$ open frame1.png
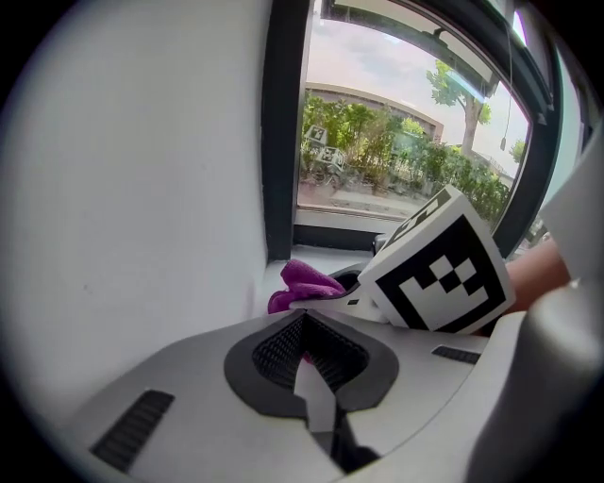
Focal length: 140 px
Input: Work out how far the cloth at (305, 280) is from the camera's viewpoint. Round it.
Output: About 16 cm from the camera.
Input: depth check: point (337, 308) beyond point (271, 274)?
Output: No.
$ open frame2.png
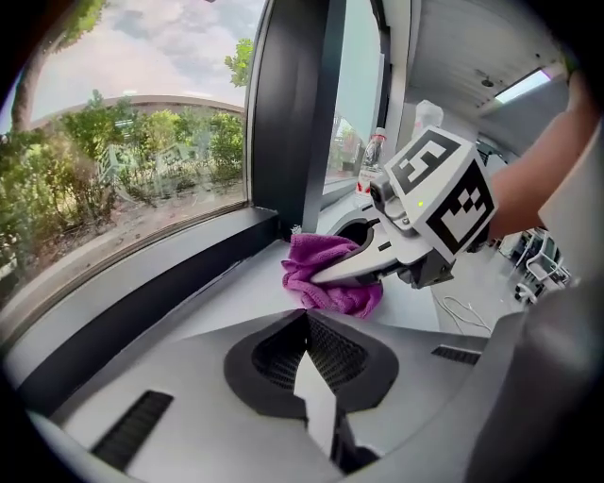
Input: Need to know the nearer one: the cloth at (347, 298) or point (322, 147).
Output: The cloth at (347, 298), I think.
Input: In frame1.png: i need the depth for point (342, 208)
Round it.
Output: 34 cm from the camera.
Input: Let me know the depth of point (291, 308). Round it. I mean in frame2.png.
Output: The camera is 15 cm from point (291, 308).
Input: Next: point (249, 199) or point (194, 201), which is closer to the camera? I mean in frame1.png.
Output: Pretty sure it's point (194, 201).
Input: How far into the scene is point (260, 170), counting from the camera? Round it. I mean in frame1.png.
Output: Roughly 17 cm from the viewpoint.
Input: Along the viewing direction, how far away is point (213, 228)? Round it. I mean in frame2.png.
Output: 18 cm or so.
